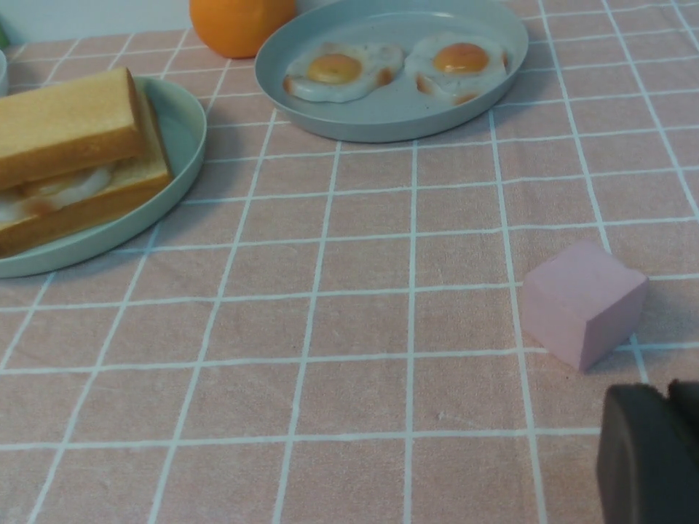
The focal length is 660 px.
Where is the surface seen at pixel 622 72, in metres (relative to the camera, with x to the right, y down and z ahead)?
(0.183, -0.128, 0.437)

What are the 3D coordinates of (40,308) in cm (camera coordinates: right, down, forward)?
(-15.7, 2.4, 35.0)

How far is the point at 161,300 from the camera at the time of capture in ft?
1.122

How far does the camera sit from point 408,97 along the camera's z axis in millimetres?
445

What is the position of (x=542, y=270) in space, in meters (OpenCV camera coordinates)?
(0.079, 0.003, 0.265)

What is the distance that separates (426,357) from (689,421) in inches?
7.84

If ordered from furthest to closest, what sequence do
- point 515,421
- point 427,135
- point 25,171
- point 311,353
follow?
point 427,135, point 25,171, point 311,353, point 515,421

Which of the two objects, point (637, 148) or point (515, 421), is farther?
point (637, 148)

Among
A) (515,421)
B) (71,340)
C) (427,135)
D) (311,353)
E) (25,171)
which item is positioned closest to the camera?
(515,421)

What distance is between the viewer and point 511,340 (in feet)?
0.947

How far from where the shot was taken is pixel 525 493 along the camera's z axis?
238 millimetres

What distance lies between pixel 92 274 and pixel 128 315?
1.69 inches

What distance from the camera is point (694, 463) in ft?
0.279

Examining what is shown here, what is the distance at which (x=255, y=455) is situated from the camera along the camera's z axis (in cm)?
26.8

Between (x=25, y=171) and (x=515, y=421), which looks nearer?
(x=515, y=421)

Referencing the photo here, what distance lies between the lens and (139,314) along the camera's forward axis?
33.7 cm

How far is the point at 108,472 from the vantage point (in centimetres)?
27.3

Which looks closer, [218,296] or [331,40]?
[218,296]

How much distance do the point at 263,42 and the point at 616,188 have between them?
0.295 meters

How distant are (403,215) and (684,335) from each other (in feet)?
0.507

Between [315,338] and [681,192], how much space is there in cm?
20.8

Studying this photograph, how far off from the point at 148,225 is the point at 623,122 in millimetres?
287

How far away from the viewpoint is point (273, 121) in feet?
1.492
